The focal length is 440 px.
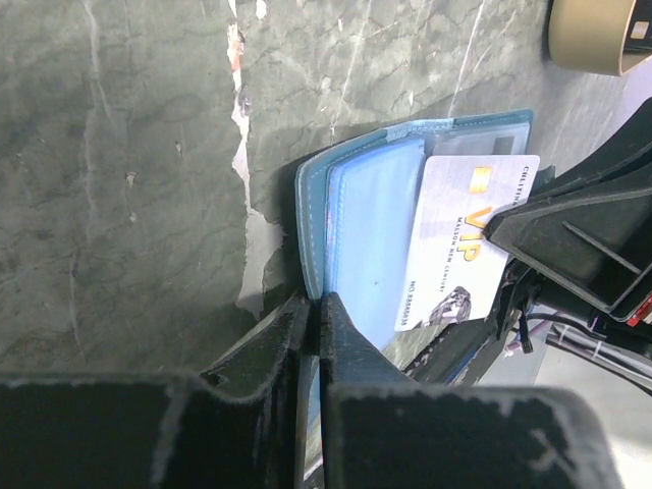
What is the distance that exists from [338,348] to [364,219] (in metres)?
0.07

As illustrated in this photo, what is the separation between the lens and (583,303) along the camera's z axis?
41.2 centimetres

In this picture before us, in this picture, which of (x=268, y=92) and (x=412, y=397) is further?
(x=268, y=92)

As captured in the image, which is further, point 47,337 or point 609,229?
point 609,229

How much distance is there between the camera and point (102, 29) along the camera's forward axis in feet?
0.28

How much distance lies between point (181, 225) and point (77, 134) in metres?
0.03

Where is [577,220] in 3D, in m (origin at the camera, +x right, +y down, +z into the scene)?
(0.112, -0.011, 0.193)

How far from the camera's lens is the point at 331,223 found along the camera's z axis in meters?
0.14

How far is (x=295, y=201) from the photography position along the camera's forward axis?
0.430ft

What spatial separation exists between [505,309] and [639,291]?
20.0 cm

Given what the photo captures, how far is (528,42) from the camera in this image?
24.4 cm

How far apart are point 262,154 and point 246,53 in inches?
1.05

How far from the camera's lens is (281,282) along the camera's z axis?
15.1 cm

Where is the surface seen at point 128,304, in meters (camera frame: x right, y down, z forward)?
(-0.048, 0.015, 0.108)

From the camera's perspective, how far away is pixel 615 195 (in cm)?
18.6

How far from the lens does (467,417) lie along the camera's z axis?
32 mm

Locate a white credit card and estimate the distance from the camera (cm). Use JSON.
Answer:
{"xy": [460, 239], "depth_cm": 19.1}

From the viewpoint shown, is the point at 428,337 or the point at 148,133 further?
the point at 428,337
